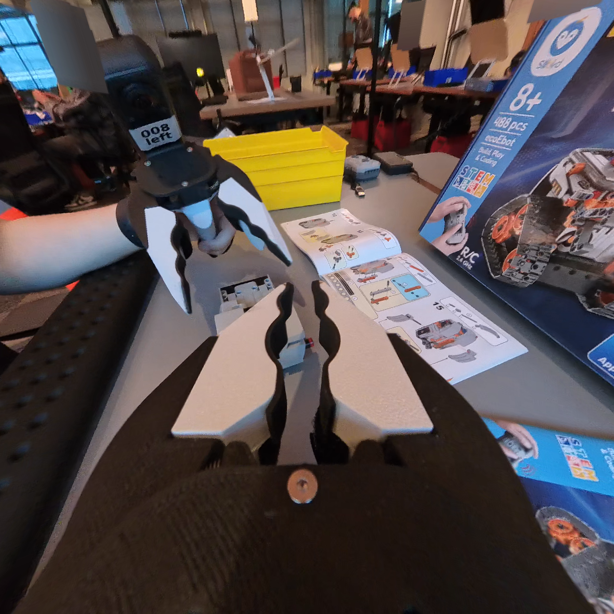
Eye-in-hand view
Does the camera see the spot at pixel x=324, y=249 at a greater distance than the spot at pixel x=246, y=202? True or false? true
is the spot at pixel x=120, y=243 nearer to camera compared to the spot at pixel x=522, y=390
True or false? false
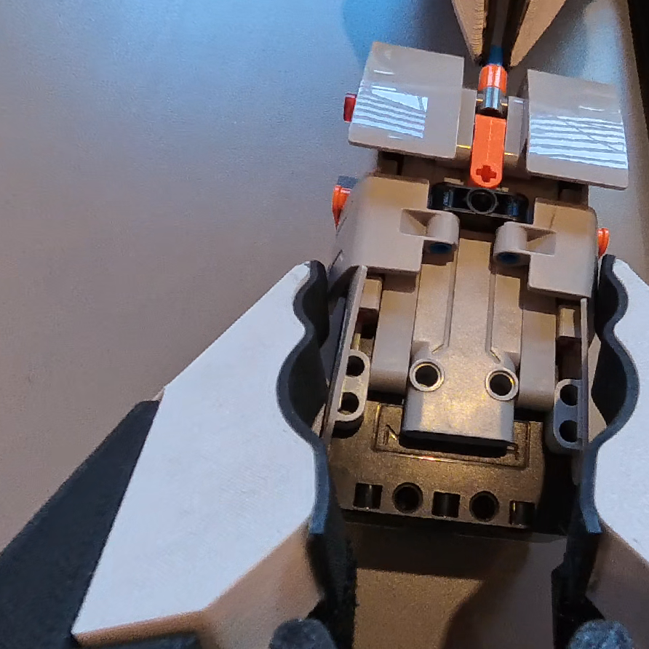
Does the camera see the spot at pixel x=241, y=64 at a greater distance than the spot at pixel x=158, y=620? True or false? true
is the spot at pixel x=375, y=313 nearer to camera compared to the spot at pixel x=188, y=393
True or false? false
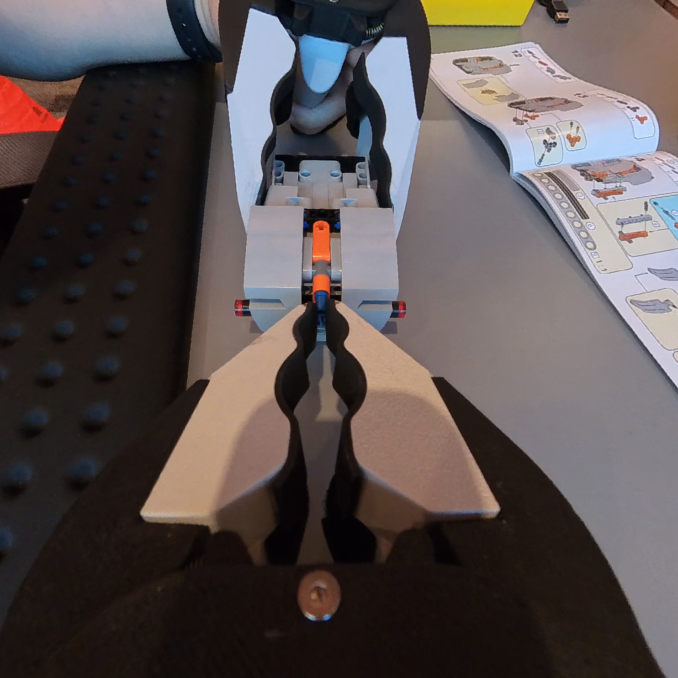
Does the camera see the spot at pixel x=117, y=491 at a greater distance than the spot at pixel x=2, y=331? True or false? false
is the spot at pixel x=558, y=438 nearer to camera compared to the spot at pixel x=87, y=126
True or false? true
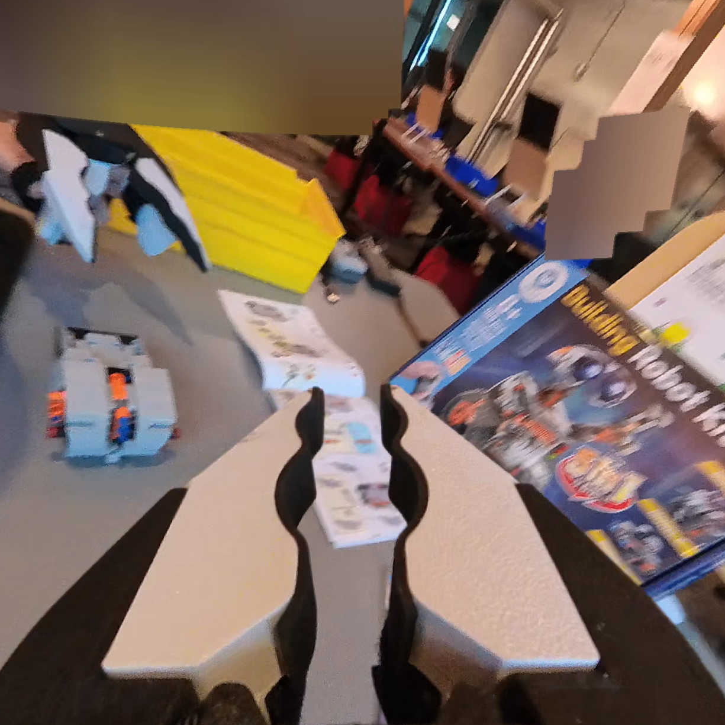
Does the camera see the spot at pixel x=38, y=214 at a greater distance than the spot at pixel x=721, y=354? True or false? false
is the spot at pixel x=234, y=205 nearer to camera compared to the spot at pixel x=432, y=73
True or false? true
